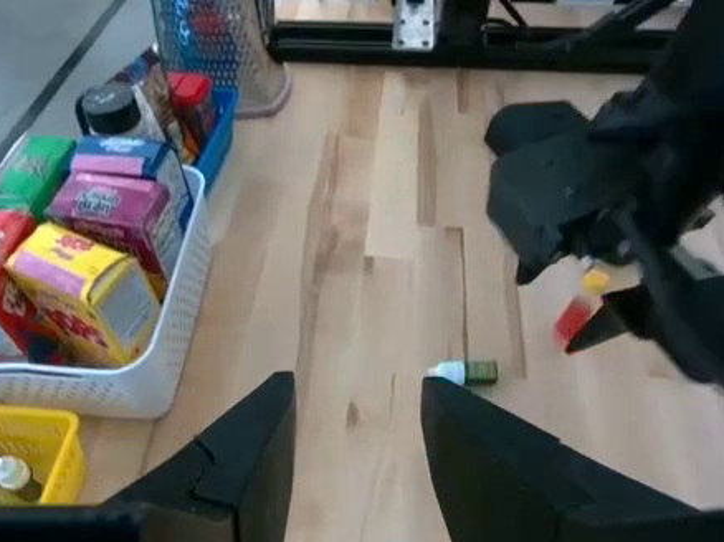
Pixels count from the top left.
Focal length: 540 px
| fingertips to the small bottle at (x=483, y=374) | 0.297 m. |
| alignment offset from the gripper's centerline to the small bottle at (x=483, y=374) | Right by 0.113 m, then down by 0.123 m. |
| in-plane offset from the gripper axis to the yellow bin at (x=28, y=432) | Left by 0.193 m, then down by 0.141 m. |
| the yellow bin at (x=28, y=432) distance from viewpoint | 0.345 m. |
